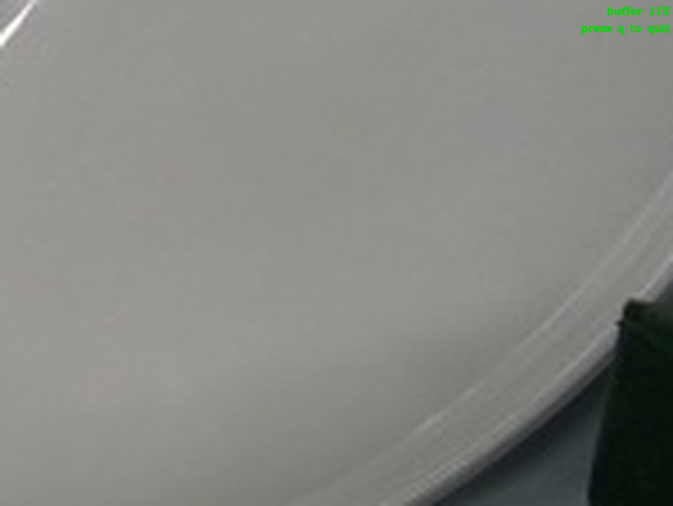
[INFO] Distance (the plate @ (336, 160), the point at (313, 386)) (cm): 4
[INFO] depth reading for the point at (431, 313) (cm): 15
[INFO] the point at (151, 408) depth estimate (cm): 16
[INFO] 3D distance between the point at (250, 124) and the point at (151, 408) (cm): 6
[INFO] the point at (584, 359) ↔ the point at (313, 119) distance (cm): 8
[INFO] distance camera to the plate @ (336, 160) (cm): 17
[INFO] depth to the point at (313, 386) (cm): 15
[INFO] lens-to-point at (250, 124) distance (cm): 19
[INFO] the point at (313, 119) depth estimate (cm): 18
